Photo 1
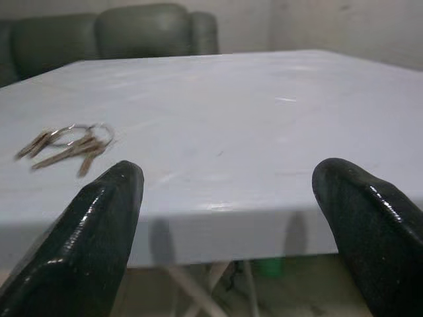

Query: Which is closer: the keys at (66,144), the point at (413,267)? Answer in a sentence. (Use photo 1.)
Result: In the comparison between the keys at (66,144) and the point at (413,267), the closer to the camera is the point at (413,267).
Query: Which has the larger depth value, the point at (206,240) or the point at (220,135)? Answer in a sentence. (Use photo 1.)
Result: Comparing the point at (206,240) with the point at (220,135), the object at greater depth is the point at (220,135).
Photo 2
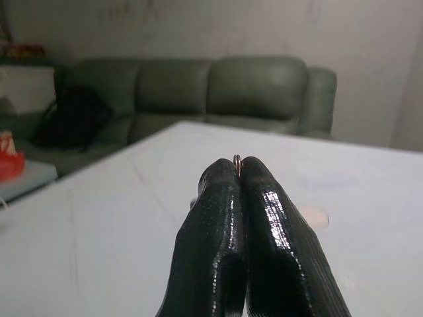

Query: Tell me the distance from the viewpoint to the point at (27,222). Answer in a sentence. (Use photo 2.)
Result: The z-distance from the camera to the point at (27,222) is 32.9 cm.
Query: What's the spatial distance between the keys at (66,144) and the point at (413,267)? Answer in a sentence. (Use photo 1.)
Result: As the crow flies, the keys at (66,144) to the point at (413,267) is 27.4 cm.
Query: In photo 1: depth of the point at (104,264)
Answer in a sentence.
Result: The camera is separated from the point at (104,264) by 6.7 cm.
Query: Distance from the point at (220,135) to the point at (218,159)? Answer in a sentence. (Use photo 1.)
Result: The segment joining the point at (218,159) and the point at (220,135) has a length of 5.0 cm.
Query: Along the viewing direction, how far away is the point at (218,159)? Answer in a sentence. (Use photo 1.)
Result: From the lens, the point at (218,159) is about 22.1 cm away.
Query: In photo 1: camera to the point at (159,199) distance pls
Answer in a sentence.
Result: The point at (159,199) appears at a camera distance of 17.6 cm.
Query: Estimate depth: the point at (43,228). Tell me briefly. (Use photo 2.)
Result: The depth at the point at (43,228) is 31.8 cm.
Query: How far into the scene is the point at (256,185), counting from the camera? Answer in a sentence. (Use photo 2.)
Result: The distance from the camera to the point at (256,185) is 7.4 cm.
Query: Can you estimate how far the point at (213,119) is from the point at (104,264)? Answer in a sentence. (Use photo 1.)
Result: Taking depth into account, the point at (104,264) and the point at (213,119) are 25.4 cm apart.
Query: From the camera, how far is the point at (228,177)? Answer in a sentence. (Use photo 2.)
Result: Measured from the camera, the point at (228,177) is 7.9 cm away.
